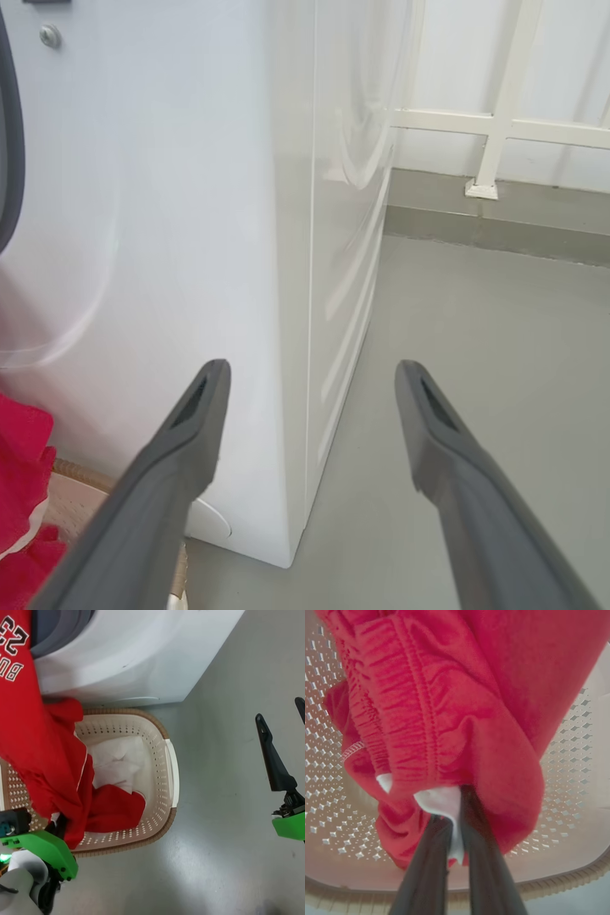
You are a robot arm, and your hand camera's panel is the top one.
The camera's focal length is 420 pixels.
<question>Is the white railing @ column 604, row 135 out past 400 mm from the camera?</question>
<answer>Yep.</answer>
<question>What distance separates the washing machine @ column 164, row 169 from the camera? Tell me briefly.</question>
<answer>It's 153 mm away.</answer>
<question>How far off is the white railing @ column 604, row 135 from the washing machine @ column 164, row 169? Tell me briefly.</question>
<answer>Roughly 956 mm.</answer>
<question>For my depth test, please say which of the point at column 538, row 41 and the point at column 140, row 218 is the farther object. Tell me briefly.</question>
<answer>The more distant is the point at column 538, row 41.</answer>
